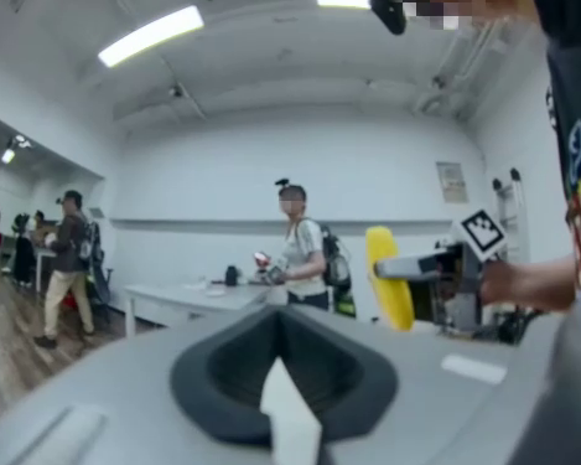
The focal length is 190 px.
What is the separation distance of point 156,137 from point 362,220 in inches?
128.57

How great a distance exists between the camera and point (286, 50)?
5.128ft

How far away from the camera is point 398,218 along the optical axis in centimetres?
194.5

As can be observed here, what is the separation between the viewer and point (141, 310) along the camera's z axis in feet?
6.857

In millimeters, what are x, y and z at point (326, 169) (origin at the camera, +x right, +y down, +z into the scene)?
(423, -727, 2071)

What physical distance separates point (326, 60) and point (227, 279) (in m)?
2.771

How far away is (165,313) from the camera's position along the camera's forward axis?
2063mm

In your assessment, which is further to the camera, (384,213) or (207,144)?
(207,144)

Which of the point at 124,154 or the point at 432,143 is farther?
the point at 124,154

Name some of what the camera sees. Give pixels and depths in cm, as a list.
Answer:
- corn cob [388,278]: 22.9 cm

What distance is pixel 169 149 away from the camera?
2287 mm

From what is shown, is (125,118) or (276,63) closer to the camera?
(276,63)

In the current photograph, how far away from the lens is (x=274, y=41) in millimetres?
1452

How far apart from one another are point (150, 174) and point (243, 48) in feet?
7.040

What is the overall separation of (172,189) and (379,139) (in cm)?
279.3

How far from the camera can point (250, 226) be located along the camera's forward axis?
2142 millimetres

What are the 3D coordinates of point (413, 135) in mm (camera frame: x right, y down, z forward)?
(1648, -1236, 2048)

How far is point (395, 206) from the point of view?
6.440ft
